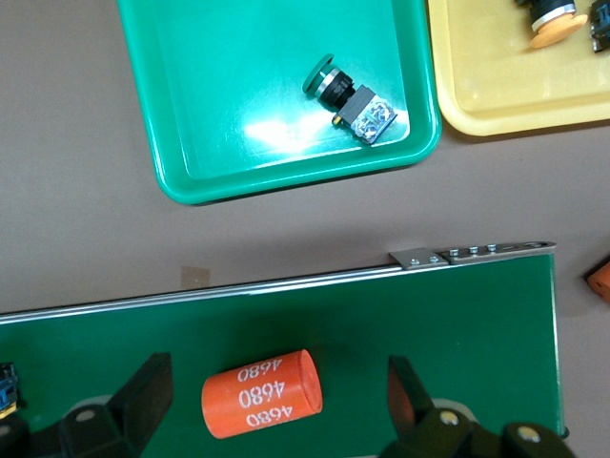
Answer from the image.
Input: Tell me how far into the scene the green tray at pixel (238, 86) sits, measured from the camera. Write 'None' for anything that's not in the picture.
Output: 33.7 cm
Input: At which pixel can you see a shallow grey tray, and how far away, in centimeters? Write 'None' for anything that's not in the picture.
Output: None
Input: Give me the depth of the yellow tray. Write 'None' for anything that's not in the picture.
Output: 32.3 cm
